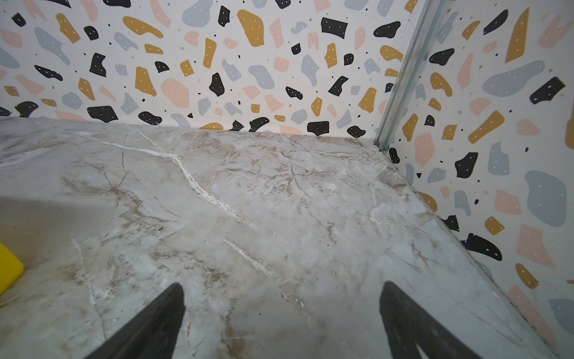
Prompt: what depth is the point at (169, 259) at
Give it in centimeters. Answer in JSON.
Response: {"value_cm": 21}

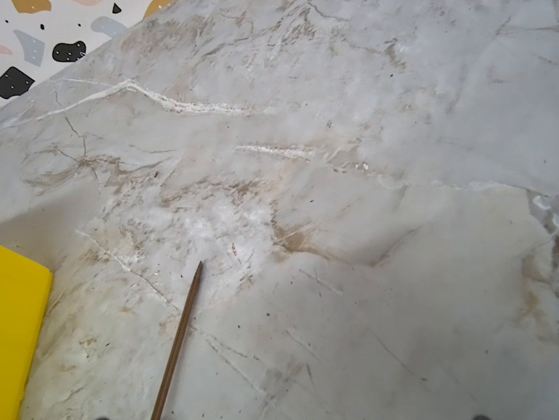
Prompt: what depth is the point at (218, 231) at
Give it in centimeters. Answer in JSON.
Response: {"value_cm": 25}

